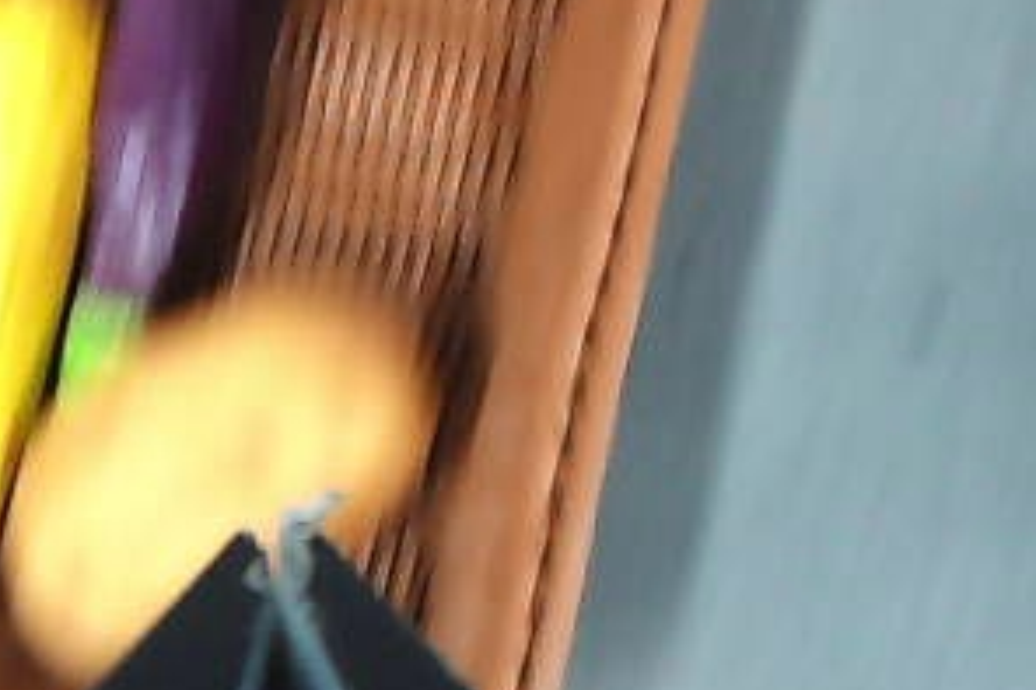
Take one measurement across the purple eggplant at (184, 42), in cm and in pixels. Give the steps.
Real size ≈ 3.6 cm
Edge pixels: (112, 30), (267, 57)
Size in the image = √((267 - 112)² + (57 - 30)²) = 157 px
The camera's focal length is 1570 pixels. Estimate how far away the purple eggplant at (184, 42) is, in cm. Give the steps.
Distance = focal length · real size / size in the image = 1570 · 3.6 / 157 = 36.0 cm
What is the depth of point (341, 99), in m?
0.375
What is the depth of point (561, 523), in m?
0.289
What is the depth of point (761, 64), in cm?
36.4
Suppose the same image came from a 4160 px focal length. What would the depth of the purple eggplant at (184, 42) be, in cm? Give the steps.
Distance = focal length · real size / size in the image = 4160 · 3.6 / 157 = 95.4 cm
